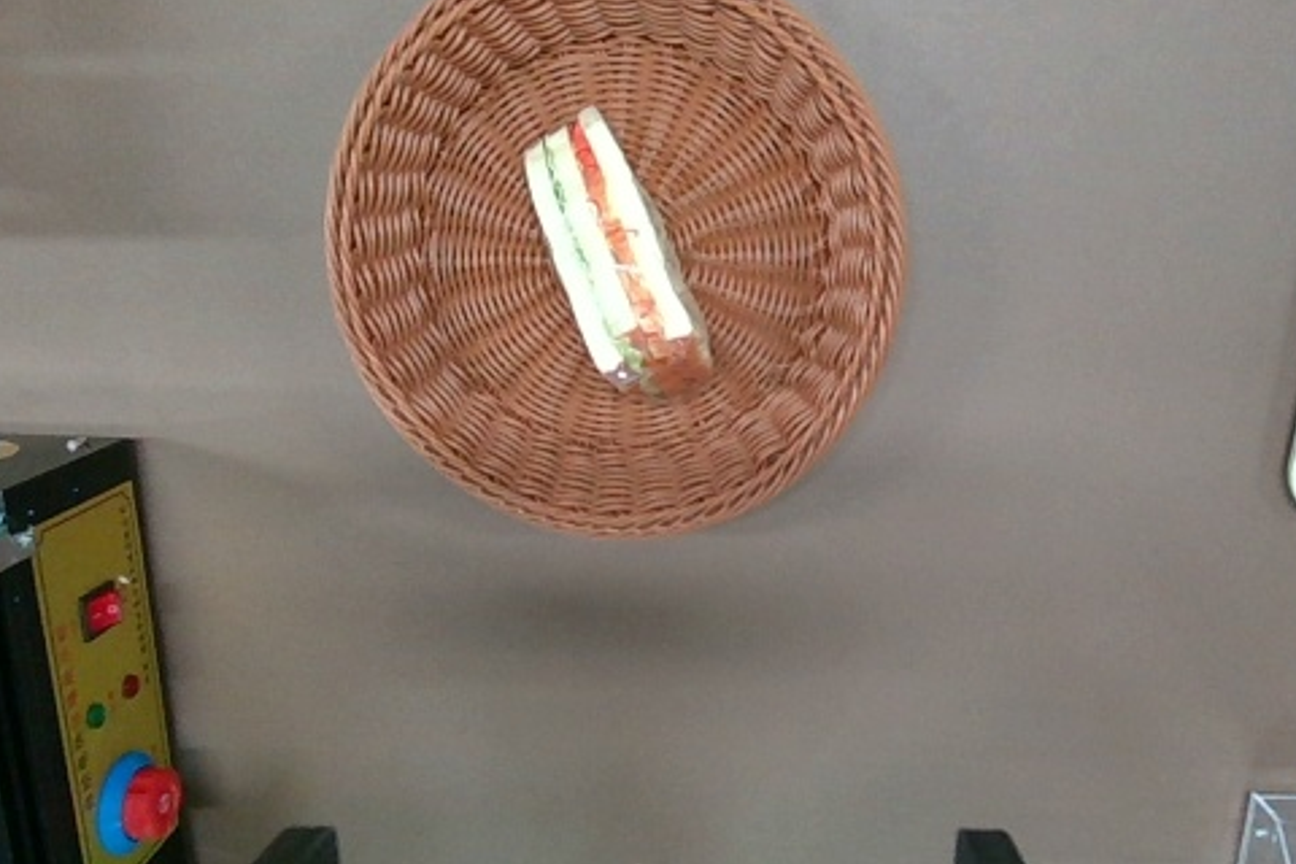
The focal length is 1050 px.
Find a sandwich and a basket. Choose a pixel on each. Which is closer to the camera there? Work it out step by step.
Sandwich: pixel (638, 319), depth ≈ 46.8 cm
Basket: pixel (754, 139), depth ≈ 54.8 cm
Depths: 46.8 < 54.8
Closer: sandwich
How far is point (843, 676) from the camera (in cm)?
65.4
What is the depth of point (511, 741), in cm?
66.6
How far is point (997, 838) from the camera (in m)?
0.140
